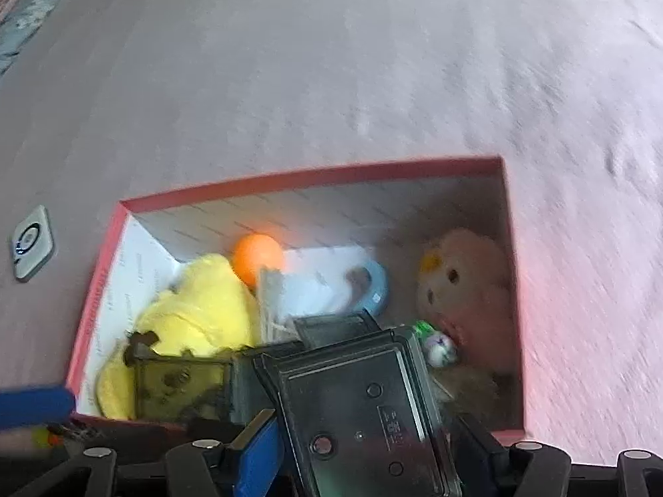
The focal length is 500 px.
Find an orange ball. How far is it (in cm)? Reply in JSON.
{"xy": [256, 250], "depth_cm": 36.1}
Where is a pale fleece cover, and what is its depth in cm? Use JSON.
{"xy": [430, 9], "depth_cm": 51.3}
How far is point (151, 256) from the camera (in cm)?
37.8
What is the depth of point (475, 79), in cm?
44.6
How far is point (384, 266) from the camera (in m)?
0.367
